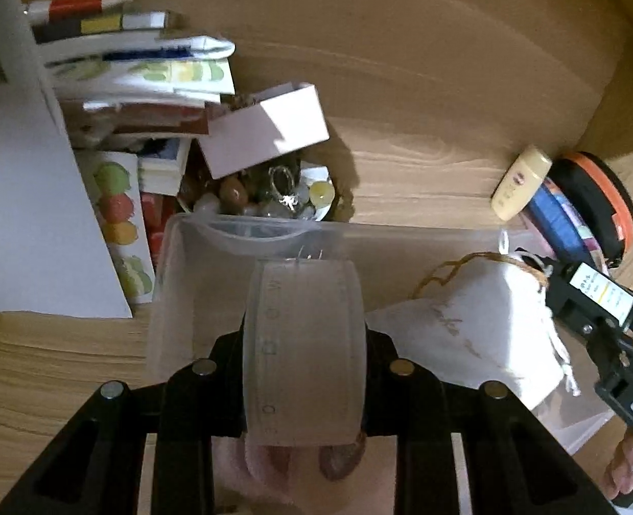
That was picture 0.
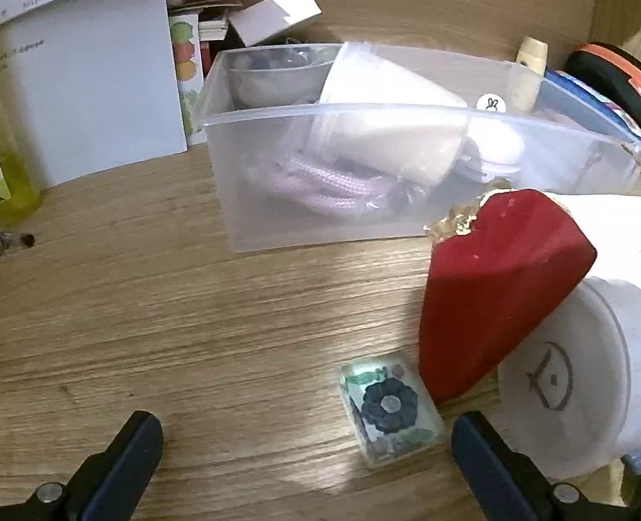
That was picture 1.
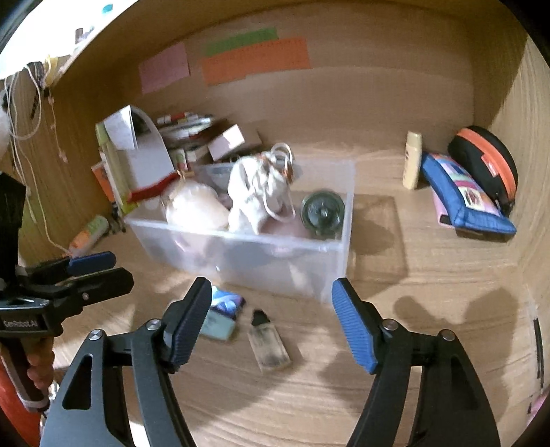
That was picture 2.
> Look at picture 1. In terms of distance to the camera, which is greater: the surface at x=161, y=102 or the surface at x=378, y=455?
surface at x=161, y=102
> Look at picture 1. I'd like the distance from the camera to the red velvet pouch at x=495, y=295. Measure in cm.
10.3
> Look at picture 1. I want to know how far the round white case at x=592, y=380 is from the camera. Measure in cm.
7.8
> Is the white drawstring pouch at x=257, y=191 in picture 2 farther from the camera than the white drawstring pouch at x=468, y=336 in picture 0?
yes
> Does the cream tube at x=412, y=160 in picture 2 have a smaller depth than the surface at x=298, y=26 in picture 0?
no
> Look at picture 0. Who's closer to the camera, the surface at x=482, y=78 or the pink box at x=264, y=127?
pink box at x=264, y=127
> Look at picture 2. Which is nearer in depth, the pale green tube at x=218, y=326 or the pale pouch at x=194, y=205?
pale green tube
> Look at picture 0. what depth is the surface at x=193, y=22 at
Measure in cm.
15.1
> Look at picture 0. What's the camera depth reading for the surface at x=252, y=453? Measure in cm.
12.5
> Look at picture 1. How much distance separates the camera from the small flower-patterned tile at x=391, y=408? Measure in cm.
11.3
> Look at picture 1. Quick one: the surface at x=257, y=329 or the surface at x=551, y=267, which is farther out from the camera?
surface at x=257, y=329
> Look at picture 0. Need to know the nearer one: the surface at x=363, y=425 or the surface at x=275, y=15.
surface at x=363, y=425
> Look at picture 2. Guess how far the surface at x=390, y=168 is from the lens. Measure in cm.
35.9
